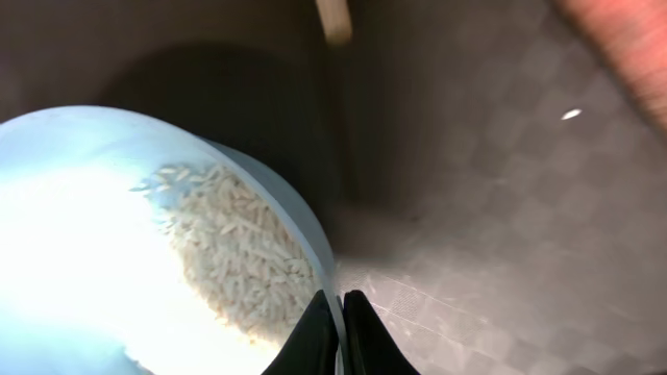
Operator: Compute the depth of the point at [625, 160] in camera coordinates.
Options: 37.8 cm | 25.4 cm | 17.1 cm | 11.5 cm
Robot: 11.5 cm
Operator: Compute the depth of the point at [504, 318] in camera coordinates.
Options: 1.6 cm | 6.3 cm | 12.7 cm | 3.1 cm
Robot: 12.7 cm
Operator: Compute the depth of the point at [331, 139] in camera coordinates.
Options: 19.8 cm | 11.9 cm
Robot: 11.9 cm
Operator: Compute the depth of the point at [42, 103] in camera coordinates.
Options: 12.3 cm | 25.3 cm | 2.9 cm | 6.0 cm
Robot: 12.3 cm
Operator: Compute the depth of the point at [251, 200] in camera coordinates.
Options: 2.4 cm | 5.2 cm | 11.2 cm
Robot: 11.2 cm
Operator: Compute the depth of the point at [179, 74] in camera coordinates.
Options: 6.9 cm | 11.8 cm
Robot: 11.8 cm
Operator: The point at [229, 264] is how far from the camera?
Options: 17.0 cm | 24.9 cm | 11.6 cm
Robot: 11.6 cm
